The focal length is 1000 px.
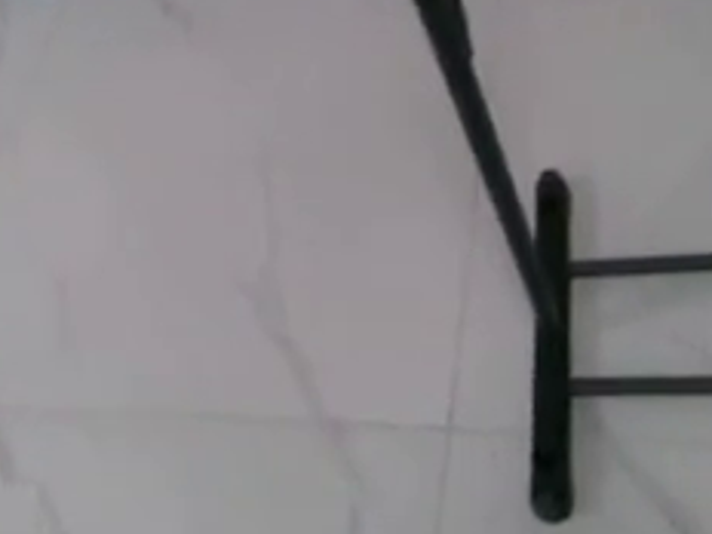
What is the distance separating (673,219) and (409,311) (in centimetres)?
32.1

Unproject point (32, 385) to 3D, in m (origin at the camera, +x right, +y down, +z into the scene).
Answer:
(-0.432, 0.159, 1.316)

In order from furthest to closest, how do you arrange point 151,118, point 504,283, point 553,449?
point 151,118 > point 504,283 > point 553,449

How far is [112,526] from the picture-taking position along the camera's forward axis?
46.46 inches

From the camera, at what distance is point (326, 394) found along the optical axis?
118.4 centimetres

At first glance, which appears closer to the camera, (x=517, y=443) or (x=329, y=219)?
(x=517, y=443)

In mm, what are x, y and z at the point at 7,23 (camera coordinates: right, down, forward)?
(-627, -439, 1715)

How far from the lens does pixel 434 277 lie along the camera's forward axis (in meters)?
1.222

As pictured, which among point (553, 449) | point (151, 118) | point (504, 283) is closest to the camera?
point (553, 449)

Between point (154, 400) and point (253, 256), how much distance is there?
0.226 metres

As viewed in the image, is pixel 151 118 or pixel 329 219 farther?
pixel 151 118

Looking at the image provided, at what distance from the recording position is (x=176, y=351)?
127.4cm

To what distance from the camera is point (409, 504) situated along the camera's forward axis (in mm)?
1093

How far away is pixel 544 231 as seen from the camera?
3.875ft

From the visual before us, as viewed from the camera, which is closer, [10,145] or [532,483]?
[532,483]

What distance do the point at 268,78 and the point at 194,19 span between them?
0.208 m

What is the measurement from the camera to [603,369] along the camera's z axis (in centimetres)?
110.7

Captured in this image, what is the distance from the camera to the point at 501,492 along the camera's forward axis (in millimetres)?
1071

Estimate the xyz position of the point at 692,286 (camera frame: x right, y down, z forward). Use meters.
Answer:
(0.364, 0.020, 1.121)

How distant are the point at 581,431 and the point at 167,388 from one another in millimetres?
502

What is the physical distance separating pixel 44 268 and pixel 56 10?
54.3cm

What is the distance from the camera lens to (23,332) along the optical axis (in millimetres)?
1366

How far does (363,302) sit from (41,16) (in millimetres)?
882
